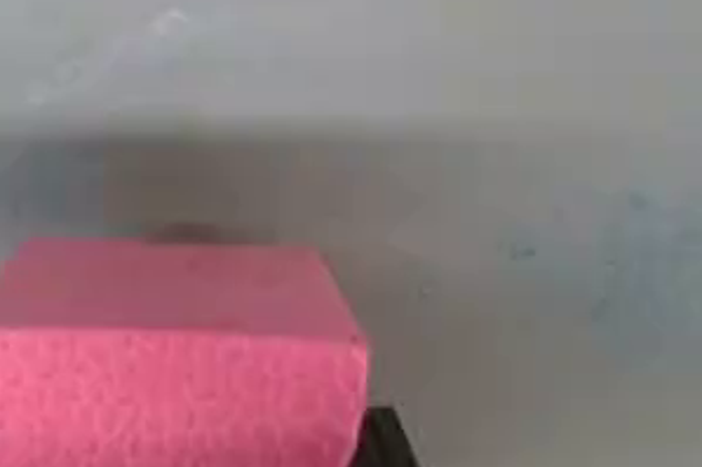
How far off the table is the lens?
Approximately 27.5 cm.
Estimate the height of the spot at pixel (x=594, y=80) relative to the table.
Approximately 0.0 cm.
